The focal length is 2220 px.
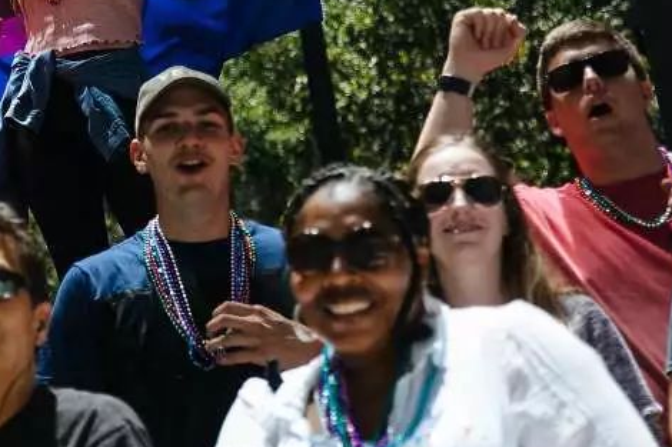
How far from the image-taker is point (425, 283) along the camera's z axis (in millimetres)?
4086

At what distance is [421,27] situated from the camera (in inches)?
1228

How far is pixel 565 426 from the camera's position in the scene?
3.67 meters

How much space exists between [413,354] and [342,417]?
0.54 ft

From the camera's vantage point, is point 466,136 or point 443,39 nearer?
point 466,136

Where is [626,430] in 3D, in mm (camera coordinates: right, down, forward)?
(475, 339, 3659)

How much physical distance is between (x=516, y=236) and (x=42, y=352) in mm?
1292

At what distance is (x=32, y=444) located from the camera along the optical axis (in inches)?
160

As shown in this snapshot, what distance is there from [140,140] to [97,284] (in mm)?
491

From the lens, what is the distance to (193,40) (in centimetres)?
816

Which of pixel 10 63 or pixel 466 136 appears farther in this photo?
pixel 10 63

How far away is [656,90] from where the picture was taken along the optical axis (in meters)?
7.74

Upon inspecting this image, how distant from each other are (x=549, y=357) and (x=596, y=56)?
6.22 feet

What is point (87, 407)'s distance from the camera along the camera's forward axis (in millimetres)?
4132

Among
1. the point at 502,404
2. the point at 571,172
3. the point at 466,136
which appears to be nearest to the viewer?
the point at 502,404

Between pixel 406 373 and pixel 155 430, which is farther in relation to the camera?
pixel 155 430

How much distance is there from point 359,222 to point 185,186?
5.67ft

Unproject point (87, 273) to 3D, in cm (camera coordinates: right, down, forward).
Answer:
(-62, 13, 554)

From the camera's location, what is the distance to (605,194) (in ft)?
18.0

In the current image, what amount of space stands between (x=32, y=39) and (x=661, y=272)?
9.40 ft

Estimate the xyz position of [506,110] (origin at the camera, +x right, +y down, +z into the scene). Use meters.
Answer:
(2.26, -1.49, 29.36)

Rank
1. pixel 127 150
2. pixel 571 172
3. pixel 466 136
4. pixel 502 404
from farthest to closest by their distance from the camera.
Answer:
pixel 571 172 → pixel 127 150 → pixel 466 136 → pixel 502 404

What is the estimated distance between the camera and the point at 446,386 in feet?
12.4
